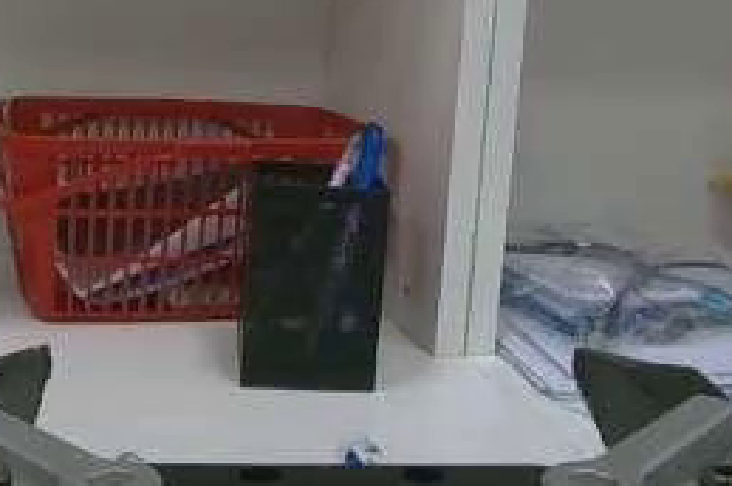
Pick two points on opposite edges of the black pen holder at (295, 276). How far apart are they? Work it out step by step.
Physical span ≈ 7.2 cm
Edge pixels: (244, 273), (382, 283)
Span in the image = √((382 − 244)² + (283 − 273)²) = 138 px
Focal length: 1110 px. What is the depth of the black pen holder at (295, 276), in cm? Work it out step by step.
Depth = focal length × physical span / span in the image = 1110 × 7.2 / 138 = 57.9 cm
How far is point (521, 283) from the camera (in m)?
0.657
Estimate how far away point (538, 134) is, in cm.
90.3
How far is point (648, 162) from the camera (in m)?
0.933
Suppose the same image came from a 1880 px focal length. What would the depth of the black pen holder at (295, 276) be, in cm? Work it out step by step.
Depth = focal length × physical span / span in the image = 1880 × 7.2 / 138 = 98.1 cm
